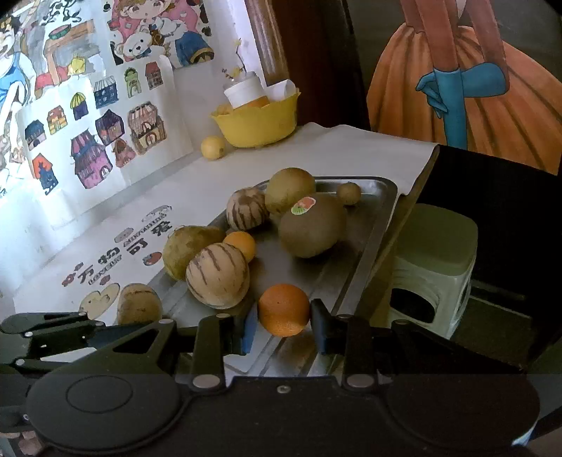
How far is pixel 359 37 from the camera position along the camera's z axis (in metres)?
0.539

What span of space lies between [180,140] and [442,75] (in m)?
0.668

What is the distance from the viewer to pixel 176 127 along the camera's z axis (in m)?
0.520

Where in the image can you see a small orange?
(241, 244)

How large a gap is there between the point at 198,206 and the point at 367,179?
252 mm

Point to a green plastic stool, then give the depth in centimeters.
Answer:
(434, 253), 54.9 centimeters

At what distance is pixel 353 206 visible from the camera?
283mm

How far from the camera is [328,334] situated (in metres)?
0.101

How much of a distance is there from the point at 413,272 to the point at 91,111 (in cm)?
79.6

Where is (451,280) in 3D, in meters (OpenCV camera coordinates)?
(0.387, 0.086, 0.516)

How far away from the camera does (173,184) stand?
50.0 cm

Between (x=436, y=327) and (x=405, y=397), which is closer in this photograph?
(x=405, y=397)

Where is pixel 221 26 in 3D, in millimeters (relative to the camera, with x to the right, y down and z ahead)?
(-163, -559, 495)

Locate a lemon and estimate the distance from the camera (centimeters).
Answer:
(213, 148), 53.3 centimeters

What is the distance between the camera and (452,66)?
43.8 cm

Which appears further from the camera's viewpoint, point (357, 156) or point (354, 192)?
point (357, 156)

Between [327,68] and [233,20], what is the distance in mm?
309

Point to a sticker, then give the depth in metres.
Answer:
[304,205], 0.216 metres

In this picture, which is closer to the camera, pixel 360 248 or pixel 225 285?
pixel 225 285

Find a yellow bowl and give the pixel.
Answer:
[258,121]

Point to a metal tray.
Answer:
(372, 225)

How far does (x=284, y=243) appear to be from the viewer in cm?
22.9

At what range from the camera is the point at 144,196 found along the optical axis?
492mm
